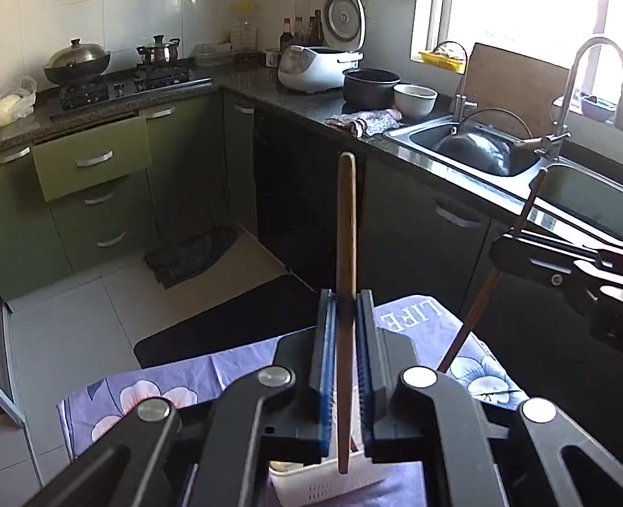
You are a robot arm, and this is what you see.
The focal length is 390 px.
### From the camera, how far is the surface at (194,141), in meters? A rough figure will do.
1.62 meters

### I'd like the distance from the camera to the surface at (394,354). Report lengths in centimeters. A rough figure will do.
10 centimeters

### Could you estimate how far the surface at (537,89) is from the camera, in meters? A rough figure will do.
1.03 meters

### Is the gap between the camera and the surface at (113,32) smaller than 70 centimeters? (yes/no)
no

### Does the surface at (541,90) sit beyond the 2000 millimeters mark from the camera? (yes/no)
no

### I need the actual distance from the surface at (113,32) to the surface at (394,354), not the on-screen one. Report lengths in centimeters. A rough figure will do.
212 centimeters

